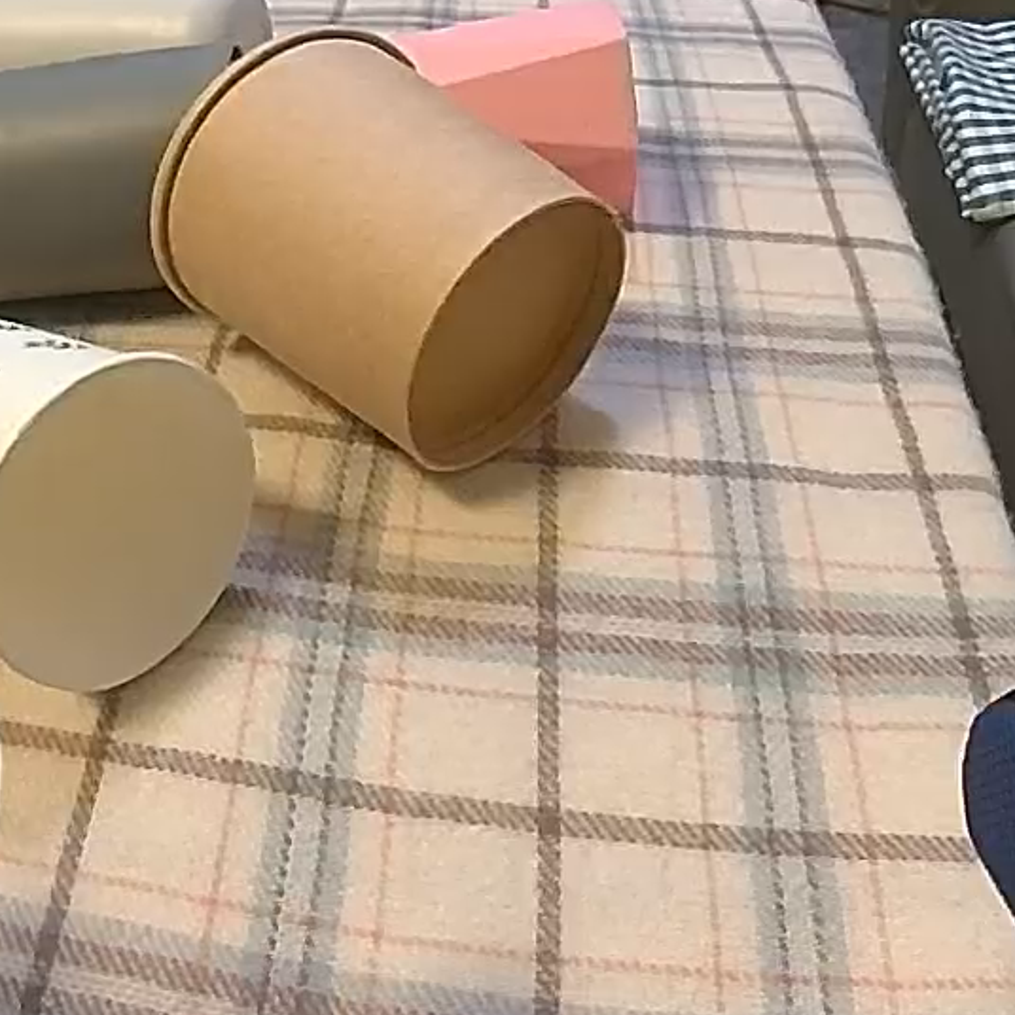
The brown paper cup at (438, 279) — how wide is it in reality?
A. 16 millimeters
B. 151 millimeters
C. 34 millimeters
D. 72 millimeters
D
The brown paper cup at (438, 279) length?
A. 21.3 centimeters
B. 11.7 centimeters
B
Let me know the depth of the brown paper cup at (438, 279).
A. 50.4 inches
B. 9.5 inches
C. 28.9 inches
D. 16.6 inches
B
